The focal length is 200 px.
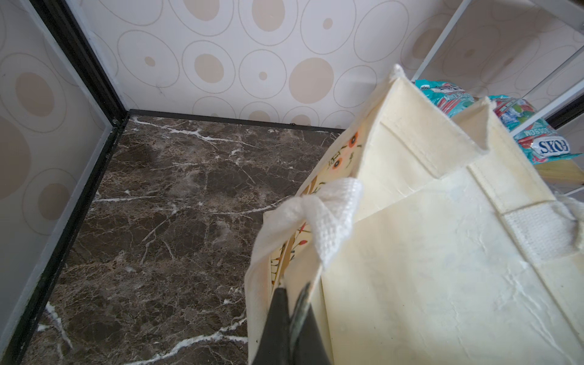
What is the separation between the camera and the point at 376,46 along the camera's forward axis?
1.383 ft

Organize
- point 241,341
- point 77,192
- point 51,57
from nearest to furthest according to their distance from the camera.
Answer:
point 241,341
point 51,57
point 77,192

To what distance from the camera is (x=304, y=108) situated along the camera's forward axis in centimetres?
52.4

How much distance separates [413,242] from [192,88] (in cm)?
49.2

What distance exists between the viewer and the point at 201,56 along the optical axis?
40.2 centimetres

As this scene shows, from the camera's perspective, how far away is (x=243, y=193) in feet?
1.312

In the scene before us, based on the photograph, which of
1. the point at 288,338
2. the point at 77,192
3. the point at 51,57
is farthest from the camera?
the point at 77,192

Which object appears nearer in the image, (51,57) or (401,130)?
(401,130)

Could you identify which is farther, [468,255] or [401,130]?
[468,255]

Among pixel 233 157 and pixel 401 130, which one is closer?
pixel 401 130

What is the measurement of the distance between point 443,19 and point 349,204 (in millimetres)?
514

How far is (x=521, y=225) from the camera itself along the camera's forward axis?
158 mm

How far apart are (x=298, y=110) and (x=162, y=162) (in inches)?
13.02

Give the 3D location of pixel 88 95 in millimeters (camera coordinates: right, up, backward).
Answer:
(-402, 164, -406)

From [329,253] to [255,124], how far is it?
46.6 cm

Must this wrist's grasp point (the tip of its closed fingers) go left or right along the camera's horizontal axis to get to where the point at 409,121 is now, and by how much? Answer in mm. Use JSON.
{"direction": "right", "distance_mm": 75}

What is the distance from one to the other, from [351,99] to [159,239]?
19.77 inches

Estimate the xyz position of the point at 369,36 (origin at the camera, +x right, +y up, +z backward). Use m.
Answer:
(0.159, 0.273, -0.405)

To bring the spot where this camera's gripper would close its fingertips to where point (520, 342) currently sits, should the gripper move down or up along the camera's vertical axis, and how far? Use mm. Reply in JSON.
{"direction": "down", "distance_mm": 75}

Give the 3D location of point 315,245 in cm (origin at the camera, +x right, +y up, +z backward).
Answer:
(1.0, -2.2, -7.5)

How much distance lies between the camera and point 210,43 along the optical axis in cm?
38.7

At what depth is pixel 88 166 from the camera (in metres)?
0.413

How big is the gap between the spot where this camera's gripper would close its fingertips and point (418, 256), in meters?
0.175

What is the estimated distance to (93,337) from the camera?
25.8cm

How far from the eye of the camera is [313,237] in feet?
0.252

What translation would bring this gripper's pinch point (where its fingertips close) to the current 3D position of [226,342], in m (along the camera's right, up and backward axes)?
(-0.086, -0.154, -0.186)

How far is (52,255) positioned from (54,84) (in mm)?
264
